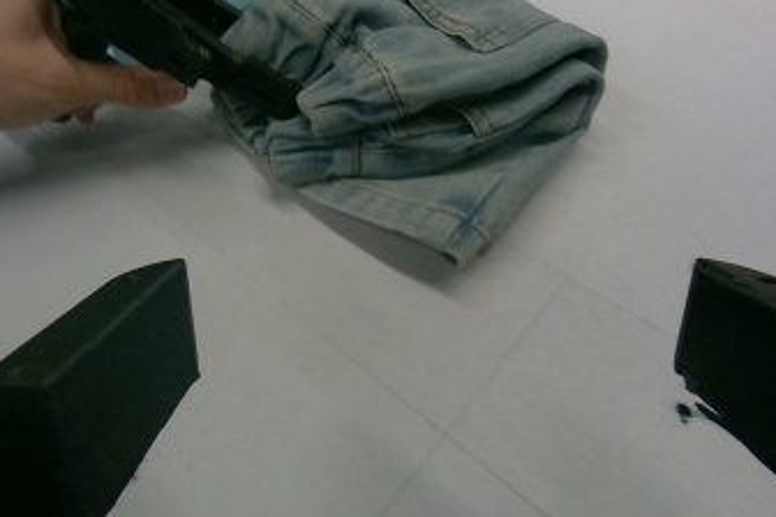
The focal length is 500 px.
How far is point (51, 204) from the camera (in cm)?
29.3
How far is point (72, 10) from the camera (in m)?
0.24
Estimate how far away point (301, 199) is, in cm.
27.6
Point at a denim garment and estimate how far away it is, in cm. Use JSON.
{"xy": [451, 95], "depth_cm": 23.8}
